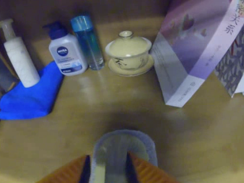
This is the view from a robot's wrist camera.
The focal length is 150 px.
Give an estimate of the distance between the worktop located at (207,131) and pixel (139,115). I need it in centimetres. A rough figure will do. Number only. 10
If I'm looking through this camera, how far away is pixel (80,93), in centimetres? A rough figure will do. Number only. 28
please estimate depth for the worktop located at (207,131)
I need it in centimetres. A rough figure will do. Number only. 18
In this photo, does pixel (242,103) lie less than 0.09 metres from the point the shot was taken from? no
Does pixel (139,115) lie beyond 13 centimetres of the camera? yes
